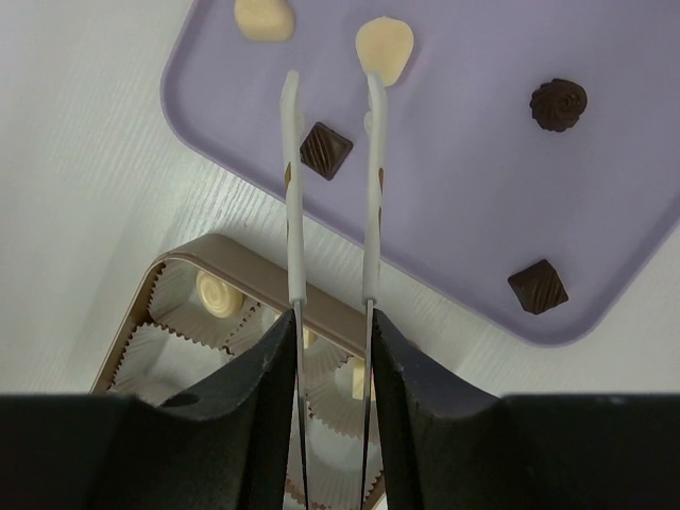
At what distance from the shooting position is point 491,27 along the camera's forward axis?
0.774ft

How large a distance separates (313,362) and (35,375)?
219mm

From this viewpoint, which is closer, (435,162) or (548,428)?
(548,428)

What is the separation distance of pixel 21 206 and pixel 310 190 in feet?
0.657

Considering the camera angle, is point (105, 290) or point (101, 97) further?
point (105, 290)

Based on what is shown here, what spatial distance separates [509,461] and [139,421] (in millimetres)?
33

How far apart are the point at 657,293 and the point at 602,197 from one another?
0.075m

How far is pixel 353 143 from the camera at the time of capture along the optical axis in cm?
25.6

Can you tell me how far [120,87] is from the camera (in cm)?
25.9

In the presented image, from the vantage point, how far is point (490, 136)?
0.250 meters

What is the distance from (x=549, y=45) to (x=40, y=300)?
14.73 inches

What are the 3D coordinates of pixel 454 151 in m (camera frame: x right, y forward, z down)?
(0.071, 0.253, -0.064)

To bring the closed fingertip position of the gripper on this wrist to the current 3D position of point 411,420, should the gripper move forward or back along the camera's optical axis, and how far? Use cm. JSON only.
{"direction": "back", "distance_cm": 8.3}

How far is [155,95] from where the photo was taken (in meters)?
0.259

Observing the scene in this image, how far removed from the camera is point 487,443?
42mm

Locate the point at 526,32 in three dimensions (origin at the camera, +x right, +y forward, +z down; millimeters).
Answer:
(108, 235, -128)

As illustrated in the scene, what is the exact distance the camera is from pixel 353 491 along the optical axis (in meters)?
0.277

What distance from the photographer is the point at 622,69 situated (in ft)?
0.774

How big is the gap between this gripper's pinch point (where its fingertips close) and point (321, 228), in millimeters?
129

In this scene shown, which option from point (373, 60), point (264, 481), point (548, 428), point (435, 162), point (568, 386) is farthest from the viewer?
point (568, 386)

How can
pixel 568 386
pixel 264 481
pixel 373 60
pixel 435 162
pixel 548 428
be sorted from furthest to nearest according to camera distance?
pixel 568 386 > pixel 435 162 > pixel 373 60 > pixel 264 481 > pixel 548 428

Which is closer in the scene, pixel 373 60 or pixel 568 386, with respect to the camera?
pixel 373 60

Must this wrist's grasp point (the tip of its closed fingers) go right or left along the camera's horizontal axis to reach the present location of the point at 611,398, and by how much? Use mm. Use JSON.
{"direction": "right", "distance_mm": 25}

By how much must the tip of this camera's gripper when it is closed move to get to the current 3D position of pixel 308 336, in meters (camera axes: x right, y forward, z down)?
(-0.017, 0.121, 0.031)

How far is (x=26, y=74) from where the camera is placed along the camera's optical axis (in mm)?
261

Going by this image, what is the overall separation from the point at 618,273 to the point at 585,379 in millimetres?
77

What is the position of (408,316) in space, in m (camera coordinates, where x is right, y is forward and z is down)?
(0.048, 0.281, 0.040)
